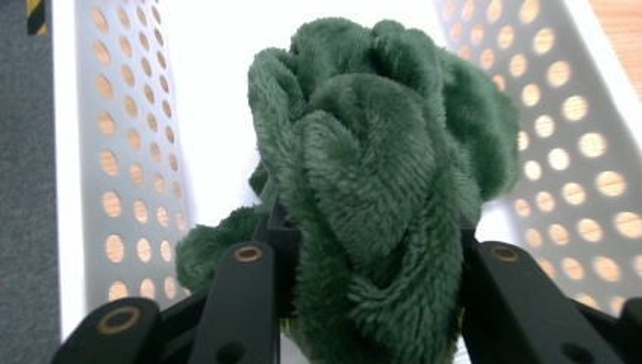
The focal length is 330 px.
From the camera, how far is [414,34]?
0.303 ft

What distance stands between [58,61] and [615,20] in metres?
0.280

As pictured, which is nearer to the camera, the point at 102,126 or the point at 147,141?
the point at 102,126

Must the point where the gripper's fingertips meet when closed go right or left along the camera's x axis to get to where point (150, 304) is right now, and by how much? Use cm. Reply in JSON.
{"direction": "left", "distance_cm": 4.2}

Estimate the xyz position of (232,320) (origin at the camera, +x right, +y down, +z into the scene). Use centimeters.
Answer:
(-1.5, 2.3, 5.4)

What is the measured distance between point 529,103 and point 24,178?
1.032 m

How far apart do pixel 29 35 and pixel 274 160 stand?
116.6cm

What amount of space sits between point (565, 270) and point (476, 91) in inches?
3.23

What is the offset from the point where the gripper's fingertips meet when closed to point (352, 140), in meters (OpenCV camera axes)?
(-0.002, -0.017, -0.036)

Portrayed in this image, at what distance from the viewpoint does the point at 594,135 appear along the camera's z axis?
10.9 centimetres

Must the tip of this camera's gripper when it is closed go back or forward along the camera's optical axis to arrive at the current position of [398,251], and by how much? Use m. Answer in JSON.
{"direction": "back", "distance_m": 0.043}

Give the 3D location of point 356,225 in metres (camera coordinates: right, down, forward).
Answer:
(0.008, 0.009, 0.070)

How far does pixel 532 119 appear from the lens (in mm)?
134

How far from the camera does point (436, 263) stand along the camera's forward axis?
2.66 inches

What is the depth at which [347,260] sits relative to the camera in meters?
0.072

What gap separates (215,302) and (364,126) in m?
0.049

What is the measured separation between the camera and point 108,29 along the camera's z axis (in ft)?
0.413

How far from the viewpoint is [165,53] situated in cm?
17.7

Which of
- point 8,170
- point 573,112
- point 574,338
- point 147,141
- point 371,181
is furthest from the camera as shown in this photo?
point 8,170

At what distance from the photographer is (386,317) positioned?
0.215ft

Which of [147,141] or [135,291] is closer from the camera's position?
[135,291]

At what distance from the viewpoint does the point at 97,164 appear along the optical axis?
0.102 meters

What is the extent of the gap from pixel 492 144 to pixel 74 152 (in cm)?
14.2

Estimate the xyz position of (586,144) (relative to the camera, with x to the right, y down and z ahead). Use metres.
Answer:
(0.092, -0.013, 0.113)

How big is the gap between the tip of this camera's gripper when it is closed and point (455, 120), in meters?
0.056

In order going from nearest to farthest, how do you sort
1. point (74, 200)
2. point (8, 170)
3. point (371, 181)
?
1. point (371, 181)
2. point (74, 200)
3. point (8, 170)

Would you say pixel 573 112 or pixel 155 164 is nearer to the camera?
pixel 573 112
